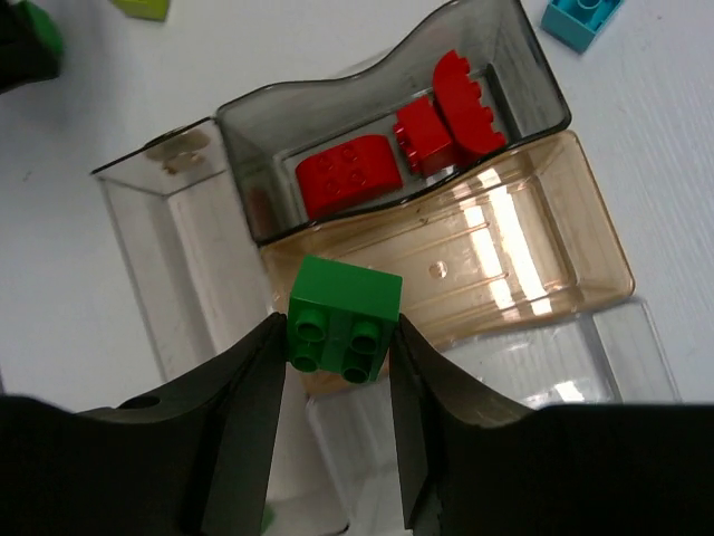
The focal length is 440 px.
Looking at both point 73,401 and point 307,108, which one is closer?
point 307,108

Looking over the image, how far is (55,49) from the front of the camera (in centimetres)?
31.5

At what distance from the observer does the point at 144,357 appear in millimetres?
308

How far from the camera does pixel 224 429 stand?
0.241 feet

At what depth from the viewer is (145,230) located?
0.308 metres

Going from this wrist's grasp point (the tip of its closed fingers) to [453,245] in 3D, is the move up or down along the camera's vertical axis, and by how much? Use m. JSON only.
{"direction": "up", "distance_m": 0.035}

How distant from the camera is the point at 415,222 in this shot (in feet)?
0.886

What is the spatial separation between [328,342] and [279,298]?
9.7 cm

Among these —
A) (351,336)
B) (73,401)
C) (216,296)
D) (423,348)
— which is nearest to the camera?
(423,348)

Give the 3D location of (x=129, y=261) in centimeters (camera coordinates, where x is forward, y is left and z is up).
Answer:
(31.1, 16.3, 0.9)

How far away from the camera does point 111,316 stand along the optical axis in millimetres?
313

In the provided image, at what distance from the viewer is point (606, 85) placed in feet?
0.830

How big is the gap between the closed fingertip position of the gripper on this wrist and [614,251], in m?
0.131

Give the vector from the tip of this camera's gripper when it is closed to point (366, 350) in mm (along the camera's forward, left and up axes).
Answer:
(-18, -9, -6)

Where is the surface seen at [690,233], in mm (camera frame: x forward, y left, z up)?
(244, -188, 23)

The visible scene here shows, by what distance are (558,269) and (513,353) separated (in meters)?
0.056

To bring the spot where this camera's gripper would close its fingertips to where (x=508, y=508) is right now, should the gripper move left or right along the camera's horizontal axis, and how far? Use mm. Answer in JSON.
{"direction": "right", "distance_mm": 21}

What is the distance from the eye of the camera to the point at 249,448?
0.091 meters

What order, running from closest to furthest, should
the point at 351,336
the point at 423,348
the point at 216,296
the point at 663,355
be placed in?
the point at 423,348
the point at 351,336
the point at 663,355
the point at 216,296

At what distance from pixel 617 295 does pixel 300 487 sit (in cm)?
22.1

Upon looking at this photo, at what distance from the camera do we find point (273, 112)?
243mm

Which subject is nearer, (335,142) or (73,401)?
(335,142)

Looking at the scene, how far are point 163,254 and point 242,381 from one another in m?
0.248

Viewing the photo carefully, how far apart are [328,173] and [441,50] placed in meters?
0.091

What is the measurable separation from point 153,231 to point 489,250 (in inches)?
8.98

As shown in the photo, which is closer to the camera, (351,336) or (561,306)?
(351,336)

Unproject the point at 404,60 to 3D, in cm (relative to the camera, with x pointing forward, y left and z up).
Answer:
(23.5, -2.5, 11.6)
